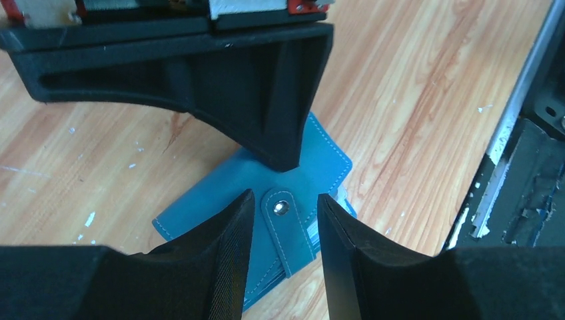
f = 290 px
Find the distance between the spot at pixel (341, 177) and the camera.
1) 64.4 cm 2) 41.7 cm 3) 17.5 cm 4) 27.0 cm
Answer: 3)
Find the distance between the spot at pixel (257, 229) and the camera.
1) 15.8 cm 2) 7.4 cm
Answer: 1)
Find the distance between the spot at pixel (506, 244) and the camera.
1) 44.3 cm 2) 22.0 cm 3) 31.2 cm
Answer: 2)
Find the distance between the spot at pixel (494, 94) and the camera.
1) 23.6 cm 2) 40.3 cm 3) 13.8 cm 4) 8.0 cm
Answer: 1)
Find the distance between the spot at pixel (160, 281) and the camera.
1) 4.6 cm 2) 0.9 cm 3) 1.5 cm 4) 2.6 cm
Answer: 1)
